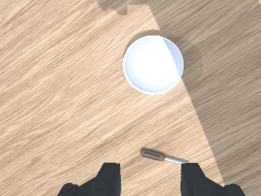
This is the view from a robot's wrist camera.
Depth to the bowl at (153, 64), please. Answer: approx. 391 millimetres
What left/right and up/down correction puts the bowl at (153, 64) dead ahead of the jaws? Answer: right 6 millimetres and up 3 millimetres
fingertips—the screwdriver at (159, 156) distance? Answer: approx. 308 millimetres
